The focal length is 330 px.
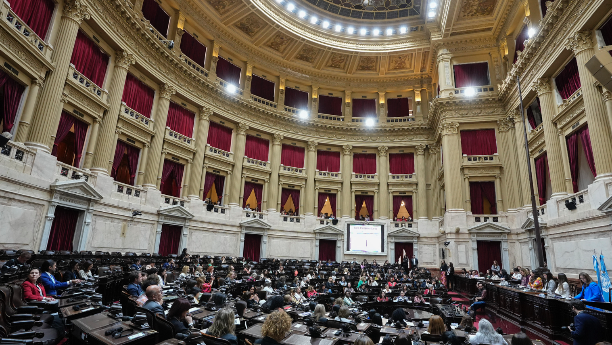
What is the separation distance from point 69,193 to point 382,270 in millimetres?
16654

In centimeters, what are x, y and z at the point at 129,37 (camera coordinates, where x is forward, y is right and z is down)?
(1720, -925, -706)

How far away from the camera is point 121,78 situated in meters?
16.9

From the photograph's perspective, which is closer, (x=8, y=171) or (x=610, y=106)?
(x=8, y=171)

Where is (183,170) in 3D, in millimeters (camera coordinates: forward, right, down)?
(21391, -7953, -144)

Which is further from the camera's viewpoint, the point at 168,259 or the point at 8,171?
the point at 168,259

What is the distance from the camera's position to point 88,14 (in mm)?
14391

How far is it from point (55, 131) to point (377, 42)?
77.1 ft

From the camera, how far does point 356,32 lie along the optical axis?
28047 millimetres

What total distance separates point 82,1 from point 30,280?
12.9 meters

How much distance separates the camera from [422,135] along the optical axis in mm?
27516

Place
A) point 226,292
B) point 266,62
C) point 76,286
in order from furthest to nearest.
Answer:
point 266,62
point 226,292
point 76,286

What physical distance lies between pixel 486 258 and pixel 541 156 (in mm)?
7019

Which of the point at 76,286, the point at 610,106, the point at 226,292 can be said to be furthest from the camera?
the point at 610,106

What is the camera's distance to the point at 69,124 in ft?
47.5

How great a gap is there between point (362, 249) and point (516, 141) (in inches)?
504

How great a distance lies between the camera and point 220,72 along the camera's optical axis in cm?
2430

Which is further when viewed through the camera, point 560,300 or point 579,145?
point 579,145

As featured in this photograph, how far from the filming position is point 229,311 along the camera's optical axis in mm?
4660

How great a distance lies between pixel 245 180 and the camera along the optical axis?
24.6m

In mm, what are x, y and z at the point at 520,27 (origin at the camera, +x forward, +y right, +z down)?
(20078, 13108, -8833)

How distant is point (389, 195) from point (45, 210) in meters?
22.6

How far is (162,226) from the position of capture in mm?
18812
